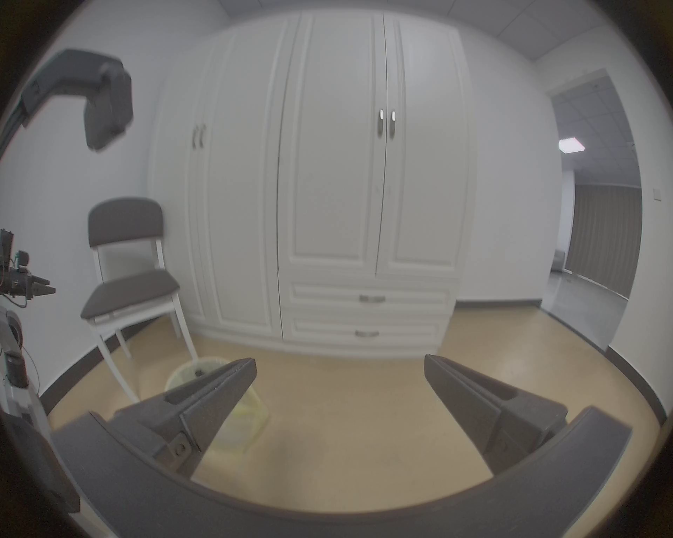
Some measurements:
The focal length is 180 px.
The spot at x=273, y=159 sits 603 mm from the camera.
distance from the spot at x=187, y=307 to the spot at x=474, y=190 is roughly 1514 mm
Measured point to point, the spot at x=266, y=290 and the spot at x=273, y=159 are 533 mm apart.
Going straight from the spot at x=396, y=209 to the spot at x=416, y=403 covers 771 mm.
